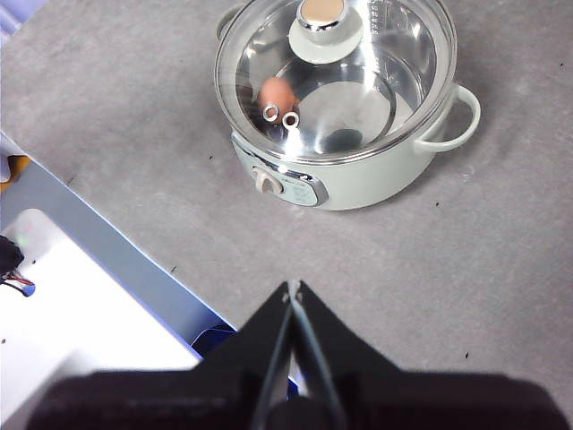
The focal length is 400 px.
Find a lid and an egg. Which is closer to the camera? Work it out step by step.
Lid: pixel (325, 81), depth ≈ 52.8 cm
Egg: pixel (275, 94), depth ≈ 41.8 cm
Comparison: 41.8 < 52.8
Closer: egg
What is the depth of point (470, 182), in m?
0.472
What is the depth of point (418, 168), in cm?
43.2
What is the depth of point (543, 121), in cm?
48.1
